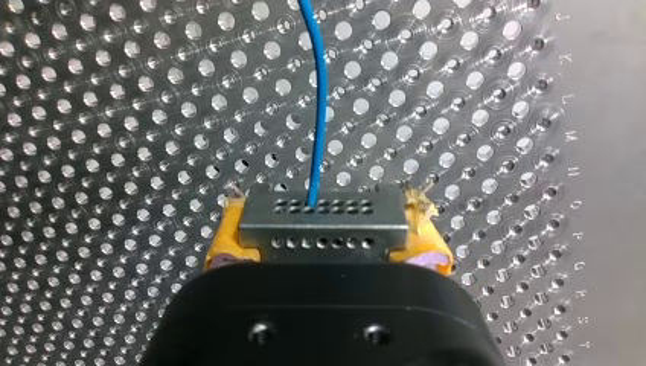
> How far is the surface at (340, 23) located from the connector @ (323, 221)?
15.3 cm
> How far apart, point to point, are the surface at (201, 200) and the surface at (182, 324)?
22.8 cm
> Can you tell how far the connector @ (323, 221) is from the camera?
11.7 cm
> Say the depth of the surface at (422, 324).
7.5 cm
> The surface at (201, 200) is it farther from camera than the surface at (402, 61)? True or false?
True
